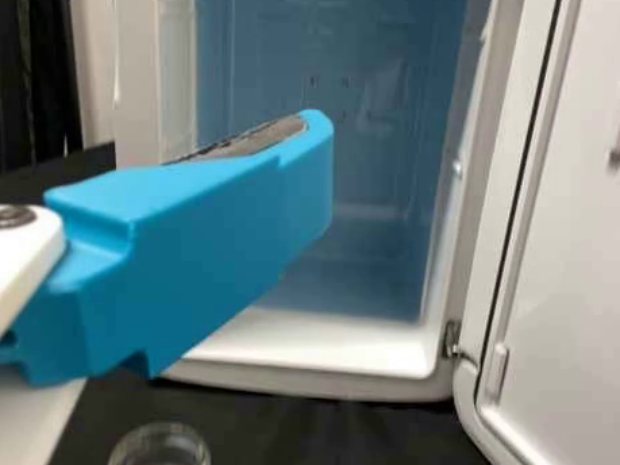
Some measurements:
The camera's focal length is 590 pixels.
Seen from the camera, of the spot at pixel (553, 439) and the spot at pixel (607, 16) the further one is the spot at pixel (553, 439).
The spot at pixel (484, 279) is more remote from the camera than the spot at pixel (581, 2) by 8.6 cm.
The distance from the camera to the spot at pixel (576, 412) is 33.7 cm.
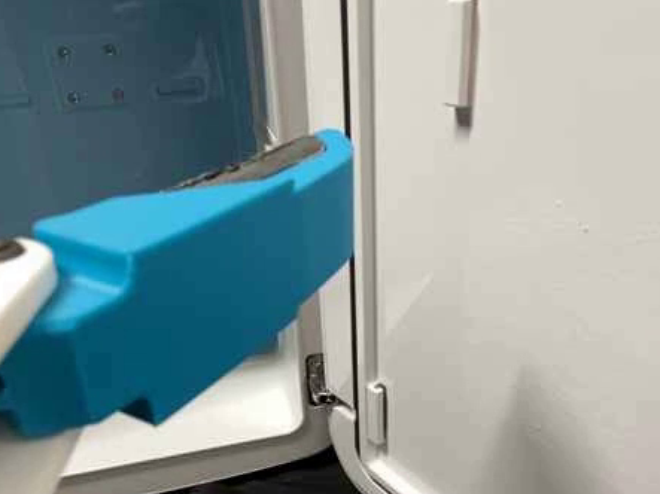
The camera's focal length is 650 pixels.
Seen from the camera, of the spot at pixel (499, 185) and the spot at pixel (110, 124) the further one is the spot at pixel (110, 124).
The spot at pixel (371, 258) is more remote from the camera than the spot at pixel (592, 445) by 6.8 cm.
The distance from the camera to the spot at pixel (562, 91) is 19.4 cm.
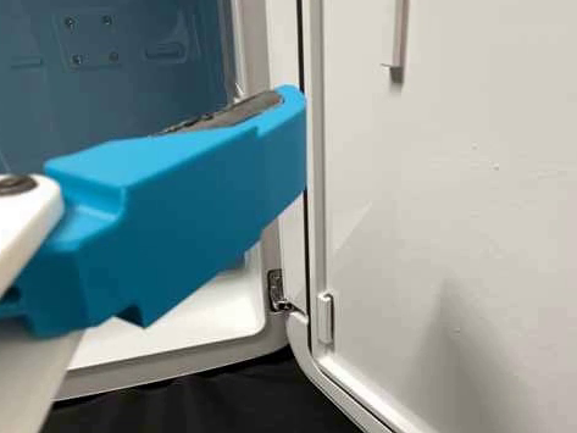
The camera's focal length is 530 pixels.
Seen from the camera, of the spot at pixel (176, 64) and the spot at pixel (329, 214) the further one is the spot at pixel (176, 64).
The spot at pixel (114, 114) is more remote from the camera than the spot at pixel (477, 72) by 27.9 cm.
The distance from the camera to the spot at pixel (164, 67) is 46.2 cm.
